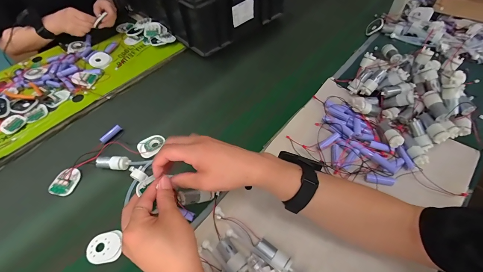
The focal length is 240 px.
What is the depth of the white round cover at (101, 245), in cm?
40.5
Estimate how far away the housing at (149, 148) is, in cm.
53.0
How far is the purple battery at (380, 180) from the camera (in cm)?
44.8
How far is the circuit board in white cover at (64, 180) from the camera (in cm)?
48.5
